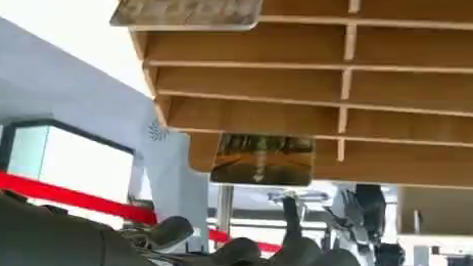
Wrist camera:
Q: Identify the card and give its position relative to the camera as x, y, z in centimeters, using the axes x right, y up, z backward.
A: [1.3, -1.2, -25.0]
